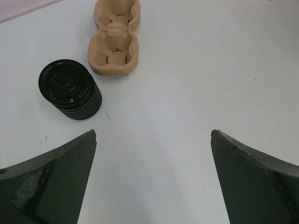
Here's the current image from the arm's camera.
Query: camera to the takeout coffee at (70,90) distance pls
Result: About 37.0 cm.
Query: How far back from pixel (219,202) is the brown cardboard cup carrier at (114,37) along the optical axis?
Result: About 7.7 cm.
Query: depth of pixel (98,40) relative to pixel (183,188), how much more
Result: About 6.7 cm.
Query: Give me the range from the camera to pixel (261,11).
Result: About 50.2 cm.
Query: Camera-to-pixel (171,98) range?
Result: About 43.6 cm.
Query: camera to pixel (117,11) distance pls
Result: About 49.4 cm.
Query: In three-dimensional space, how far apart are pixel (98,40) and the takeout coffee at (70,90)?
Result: About 14.0 cm.
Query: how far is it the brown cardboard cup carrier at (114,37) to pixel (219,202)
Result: About 39.7 cm.
